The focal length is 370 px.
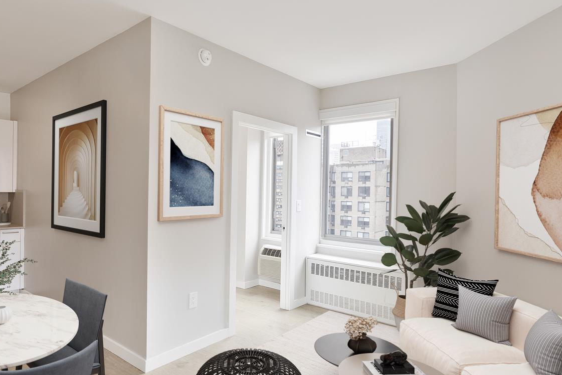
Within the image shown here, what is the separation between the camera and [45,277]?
157 inches

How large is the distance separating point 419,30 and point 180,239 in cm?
264

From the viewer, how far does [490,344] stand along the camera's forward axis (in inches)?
106

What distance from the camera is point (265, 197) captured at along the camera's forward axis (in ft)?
18.8

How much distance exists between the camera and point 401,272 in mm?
4180

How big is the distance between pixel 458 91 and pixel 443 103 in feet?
0.58

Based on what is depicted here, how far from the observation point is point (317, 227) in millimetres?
5023

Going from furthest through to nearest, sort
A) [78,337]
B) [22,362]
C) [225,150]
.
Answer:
[225,150]
[78,337]
[22,362]

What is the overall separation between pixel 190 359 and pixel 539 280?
2.80 metres

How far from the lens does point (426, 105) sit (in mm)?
4243

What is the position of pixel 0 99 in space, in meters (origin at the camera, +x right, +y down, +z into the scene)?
(-3.87, -1.21, 4.76)

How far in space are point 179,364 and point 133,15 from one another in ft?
9.18

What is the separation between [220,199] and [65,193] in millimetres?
1682

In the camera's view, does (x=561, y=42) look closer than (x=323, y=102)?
Yes

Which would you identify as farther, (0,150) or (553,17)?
(0,150)

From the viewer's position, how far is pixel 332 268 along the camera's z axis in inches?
181

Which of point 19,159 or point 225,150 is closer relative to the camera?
point 225,150

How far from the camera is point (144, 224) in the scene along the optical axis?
2800mm

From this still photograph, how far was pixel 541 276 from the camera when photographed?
3.00m

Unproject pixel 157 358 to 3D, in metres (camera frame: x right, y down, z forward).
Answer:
(-1.00, 1.38, 2.86)

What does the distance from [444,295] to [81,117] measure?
3.62 meters

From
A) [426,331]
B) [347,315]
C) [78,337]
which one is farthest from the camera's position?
[347,315]

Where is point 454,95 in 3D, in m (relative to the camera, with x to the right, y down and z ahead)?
(1.75, -0.93, 4.07)
